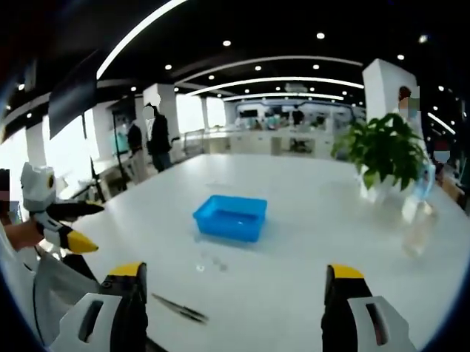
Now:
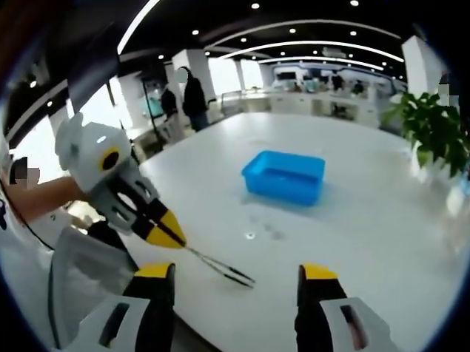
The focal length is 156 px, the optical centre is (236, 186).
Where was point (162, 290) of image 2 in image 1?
on the gripper
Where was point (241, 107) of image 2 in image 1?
[203, 147]
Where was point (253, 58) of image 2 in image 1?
[218, 96]
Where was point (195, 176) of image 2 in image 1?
[154, 217]
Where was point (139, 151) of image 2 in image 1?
[103, 187]
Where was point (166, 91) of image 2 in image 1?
[133, 126]
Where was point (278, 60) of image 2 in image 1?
[242, 97]
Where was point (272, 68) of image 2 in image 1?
[235, 106]
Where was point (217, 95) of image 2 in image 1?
[181, 134]
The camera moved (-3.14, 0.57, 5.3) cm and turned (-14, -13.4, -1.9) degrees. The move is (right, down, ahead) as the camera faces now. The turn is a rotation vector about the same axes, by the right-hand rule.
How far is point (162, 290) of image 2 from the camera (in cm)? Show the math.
In image 1: it moves with the camera, so can't triangulate
Depth ≈ 5.9 cm
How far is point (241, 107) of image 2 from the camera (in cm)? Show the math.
In image 1: (203, 147)
Lens distortion: too large to triangulate
Depth ≈ 237.1 cm
